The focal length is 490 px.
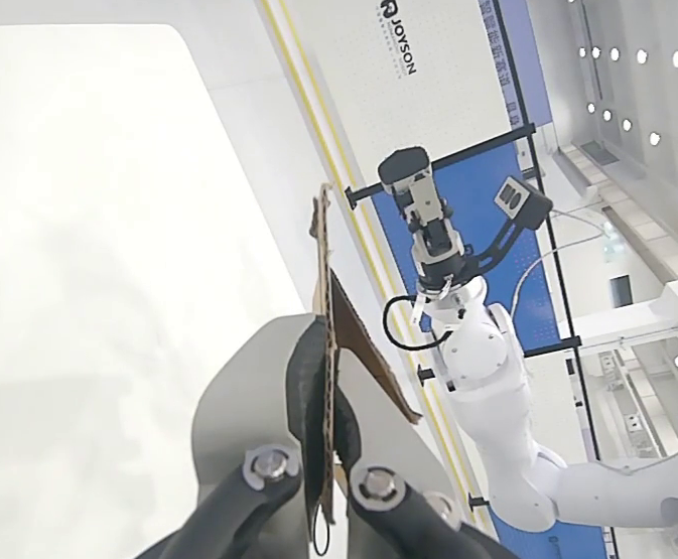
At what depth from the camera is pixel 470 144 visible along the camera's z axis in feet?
9.87

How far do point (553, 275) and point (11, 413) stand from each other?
330.4 centimetres

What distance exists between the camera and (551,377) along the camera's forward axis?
11.687 feet

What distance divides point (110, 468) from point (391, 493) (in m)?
0.38

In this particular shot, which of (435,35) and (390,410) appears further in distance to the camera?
(435,35)

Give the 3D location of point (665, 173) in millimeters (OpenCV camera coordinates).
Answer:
(3839, -1246, 5844)

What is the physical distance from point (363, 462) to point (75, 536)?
357 millimetres

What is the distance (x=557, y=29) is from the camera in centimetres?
633.0

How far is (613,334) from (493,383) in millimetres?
5364

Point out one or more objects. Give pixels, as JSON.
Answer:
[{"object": "carton", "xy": [362, 341]}]

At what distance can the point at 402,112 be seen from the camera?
3038 millimetres

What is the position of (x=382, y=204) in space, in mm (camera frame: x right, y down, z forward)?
(290, -491, 3363)

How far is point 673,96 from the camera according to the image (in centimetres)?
548.5

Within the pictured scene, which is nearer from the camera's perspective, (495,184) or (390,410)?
(390,410)

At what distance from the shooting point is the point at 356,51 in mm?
2982

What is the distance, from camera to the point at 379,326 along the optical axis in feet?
10.71

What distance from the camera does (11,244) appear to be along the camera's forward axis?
36.8 centimetres

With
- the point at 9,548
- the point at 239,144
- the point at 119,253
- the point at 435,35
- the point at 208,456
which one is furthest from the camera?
the point at 435,35
